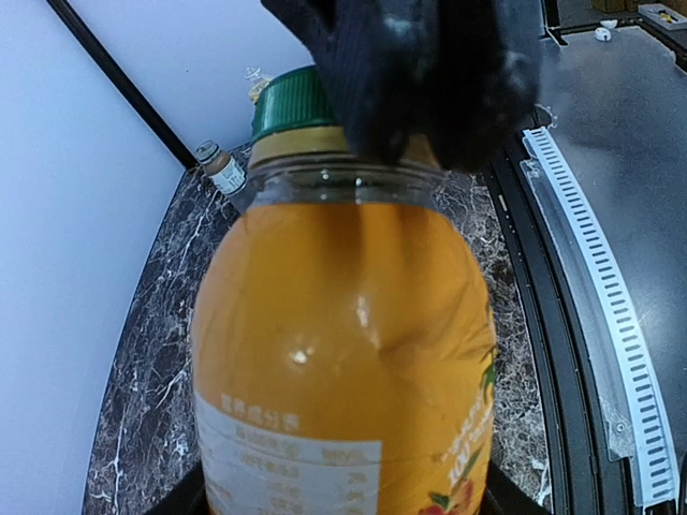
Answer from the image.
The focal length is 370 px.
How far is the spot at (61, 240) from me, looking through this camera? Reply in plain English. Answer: Close to 59.1 cm.
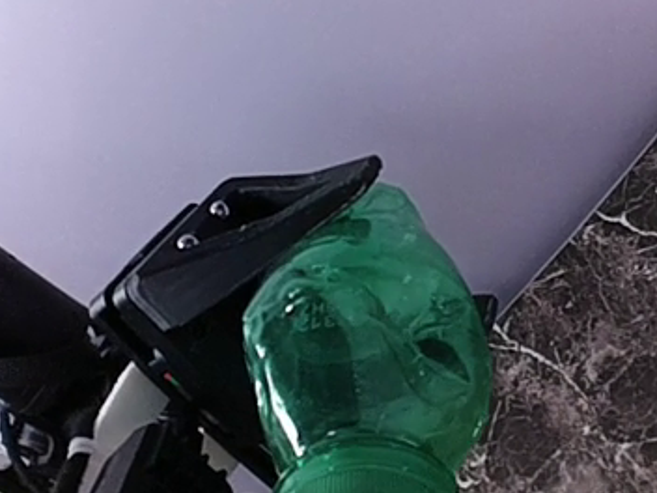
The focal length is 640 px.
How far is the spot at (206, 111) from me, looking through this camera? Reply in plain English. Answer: Close to 55.4 cm.
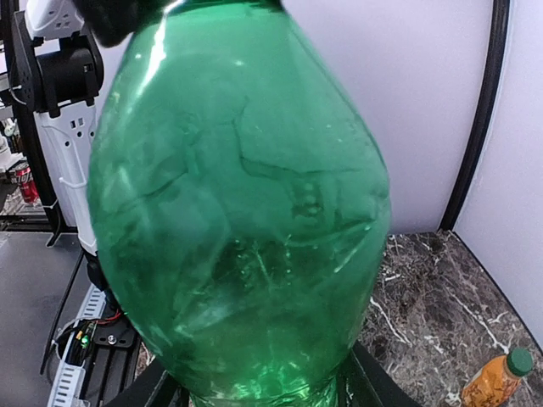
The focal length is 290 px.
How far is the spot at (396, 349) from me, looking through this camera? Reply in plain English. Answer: Close to 38.5 cm.
